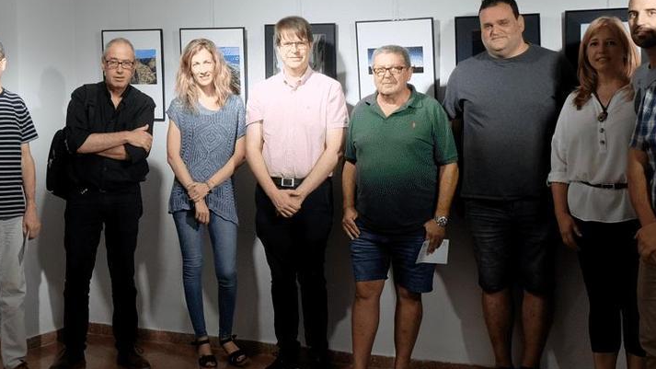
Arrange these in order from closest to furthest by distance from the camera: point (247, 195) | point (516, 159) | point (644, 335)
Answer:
point (644, 335) < point (516, 159) < point (247, 195)

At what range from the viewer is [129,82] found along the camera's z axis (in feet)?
18.1

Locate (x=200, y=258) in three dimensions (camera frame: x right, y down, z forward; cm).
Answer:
(-69, 40, 557)

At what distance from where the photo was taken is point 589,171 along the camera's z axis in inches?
180

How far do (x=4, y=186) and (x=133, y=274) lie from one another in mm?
918

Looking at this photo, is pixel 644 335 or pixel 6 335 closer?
pixel 644 335

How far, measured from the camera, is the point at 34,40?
6.06 metres

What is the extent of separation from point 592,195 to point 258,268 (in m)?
2.09

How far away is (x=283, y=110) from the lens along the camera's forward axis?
5.31m

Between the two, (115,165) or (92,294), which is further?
(92,294)

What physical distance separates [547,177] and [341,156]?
3.80 feet

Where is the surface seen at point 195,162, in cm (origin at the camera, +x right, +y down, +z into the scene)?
(-70, -12, 545)

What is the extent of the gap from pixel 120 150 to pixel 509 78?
6.51 ft

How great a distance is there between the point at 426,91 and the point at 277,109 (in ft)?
2.57

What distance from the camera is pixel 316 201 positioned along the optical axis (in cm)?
528

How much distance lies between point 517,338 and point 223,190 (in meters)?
1.70

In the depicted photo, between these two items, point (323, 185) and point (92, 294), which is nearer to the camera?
point (323, 185)

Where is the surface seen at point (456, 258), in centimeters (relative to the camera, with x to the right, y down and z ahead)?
(67, 38, 544)

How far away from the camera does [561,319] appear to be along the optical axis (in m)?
5.25

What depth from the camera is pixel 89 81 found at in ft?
20.5

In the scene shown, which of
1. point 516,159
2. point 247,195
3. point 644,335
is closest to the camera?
point 644,335

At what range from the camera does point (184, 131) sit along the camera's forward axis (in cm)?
547

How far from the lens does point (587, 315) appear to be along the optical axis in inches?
206
